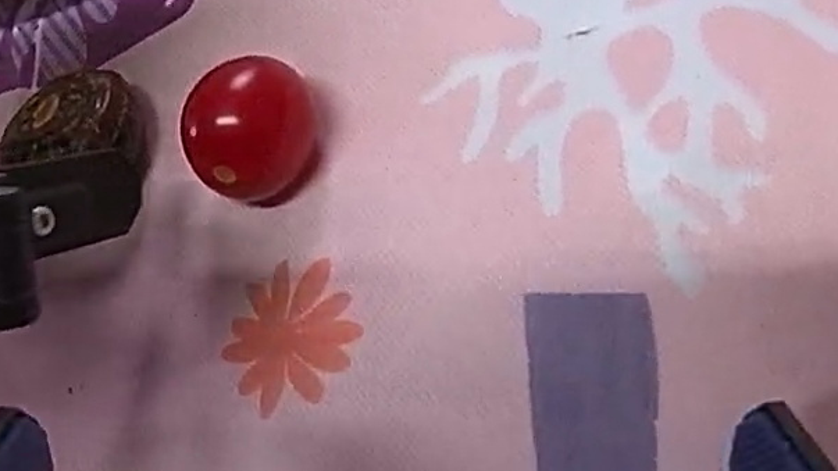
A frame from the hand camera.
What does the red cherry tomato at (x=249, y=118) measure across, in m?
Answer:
0.030
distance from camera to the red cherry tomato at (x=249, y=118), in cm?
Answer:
17.9
